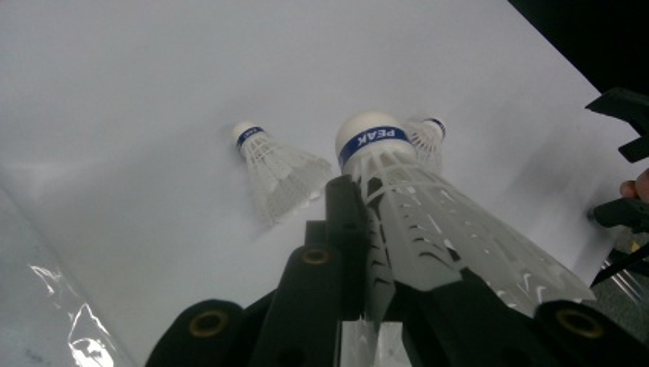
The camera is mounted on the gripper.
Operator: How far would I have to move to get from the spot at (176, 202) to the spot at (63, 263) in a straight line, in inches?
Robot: They're about 3.0 in apart.
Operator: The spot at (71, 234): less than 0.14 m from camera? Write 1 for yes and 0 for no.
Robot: 0
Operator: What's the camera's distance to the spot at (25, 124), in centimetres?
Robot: It's 23.1 cm away.
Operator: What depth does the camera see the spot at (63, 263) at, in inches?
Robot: Estimated at 8.2 in.
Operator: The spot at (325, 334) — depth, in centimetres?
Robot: The spot at (325, 334) sits about 5.2 cm away.
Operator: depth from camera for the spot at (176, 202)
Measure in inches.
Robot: 9.5 in from the camera.
